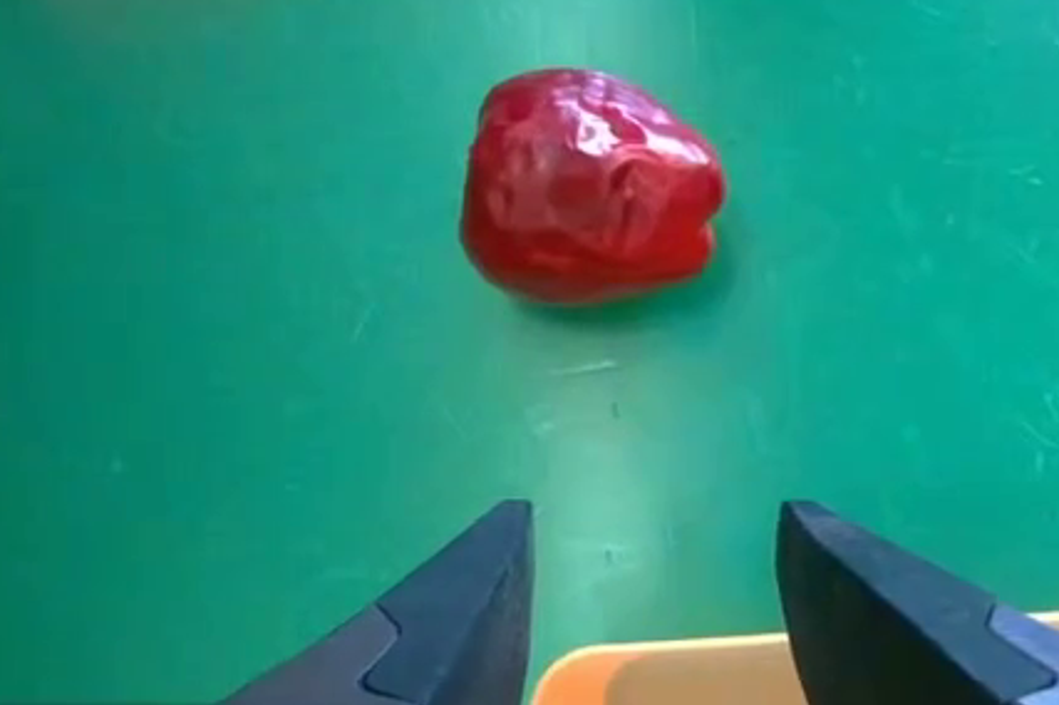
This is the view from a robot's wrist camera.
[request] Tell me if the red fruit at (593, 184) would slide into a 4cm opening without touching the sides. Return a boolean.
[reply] false
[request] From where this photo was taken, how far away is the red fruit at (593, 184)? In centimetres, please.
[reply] 23.9cm
